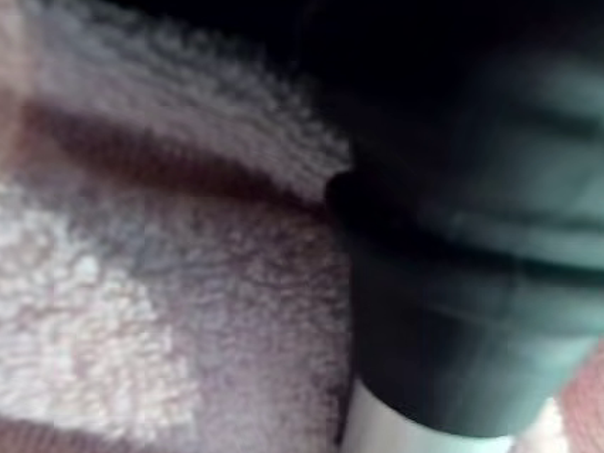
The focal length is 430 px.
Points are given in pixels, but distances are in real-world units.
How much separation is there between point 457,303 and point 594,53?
0.161 ft

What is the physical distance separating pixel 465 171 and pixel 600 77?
27mm

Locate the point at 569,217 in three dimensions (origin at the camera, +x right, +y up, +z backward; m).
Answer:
(0.053, 0.002, -0.082)

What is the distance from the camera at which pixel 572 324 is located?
0.082 metres

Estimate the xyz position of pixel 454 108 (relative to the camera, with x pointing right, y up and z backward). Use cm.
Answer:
(3.0, 2.3, -8.5)

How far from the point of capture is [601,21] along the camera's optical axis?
0.071m

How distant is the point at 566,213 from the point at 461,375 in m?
0.039

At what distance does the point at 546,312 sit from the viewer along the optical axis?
0.081 meters

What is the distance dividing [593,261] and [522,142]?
0.105 feet

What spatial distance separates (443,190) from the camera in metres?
0.088

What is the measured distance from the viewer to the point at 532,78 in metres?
0.078

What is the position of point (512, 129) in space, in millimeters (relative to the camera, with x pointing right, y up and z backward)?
(40, 18, -81)

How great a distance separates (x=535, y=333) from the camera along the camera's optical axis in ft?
0.265

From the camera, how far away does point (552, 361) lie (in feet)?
0.272

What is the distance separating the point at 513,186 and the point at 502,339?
1.20 inches

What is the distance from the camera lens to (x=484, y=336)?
81mm

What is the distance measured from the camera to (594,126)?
0.256 feet

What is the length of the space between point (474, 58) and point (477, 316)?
0.049 metres
